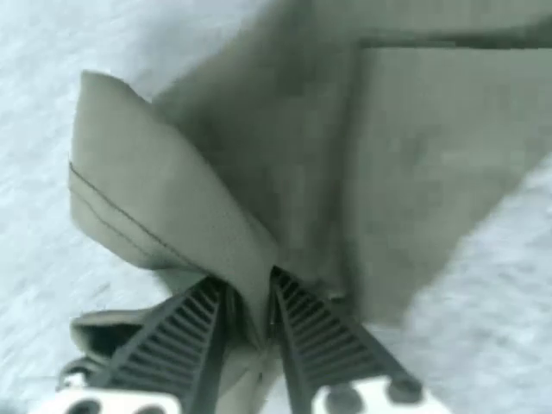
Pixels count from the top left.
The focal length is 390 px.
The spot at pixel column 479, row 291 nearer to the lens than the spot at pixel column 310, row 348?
no

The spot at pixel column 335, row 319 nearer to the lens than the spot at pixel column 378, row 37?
yes

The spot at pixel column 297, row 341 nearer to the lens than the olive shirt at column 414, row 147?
yes

